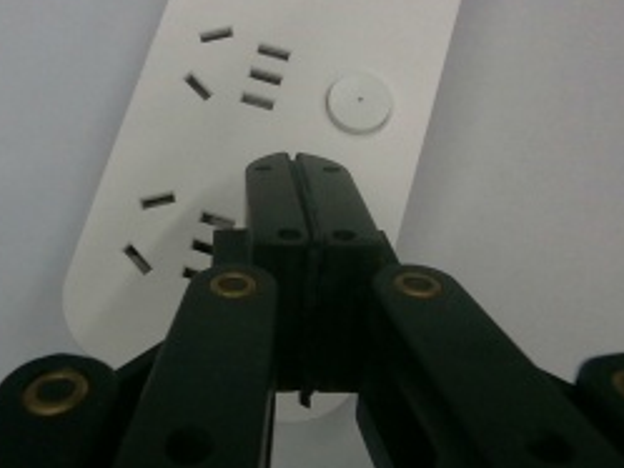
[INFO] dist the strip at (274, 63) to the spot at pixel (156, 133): 3.2 cm
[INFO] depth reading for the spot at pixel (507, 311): 15.1 cm
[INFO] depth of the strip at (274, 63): 12.7 cm
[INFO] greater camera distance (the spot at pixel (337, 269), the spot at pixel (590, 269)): the spot at pixel (590, 269)
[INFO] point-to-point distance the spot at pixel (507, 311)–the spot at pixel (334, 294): 8.4 cm
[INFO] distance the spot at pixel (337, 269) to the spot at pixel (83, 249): 6.4 cm
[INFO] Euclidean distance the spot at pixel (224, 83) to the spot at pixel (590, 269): 10.9 cm
